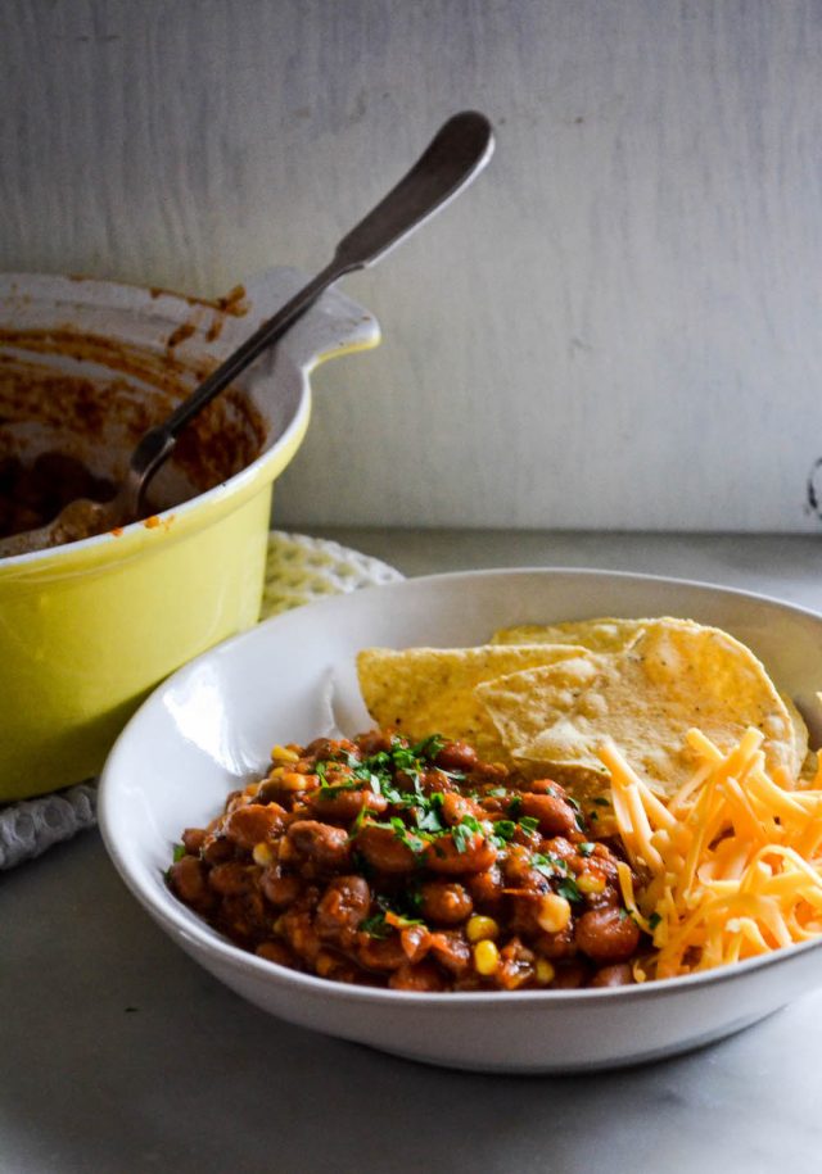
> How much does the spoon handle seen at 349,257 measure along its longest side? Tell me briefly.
I'd say 137 millimetres.
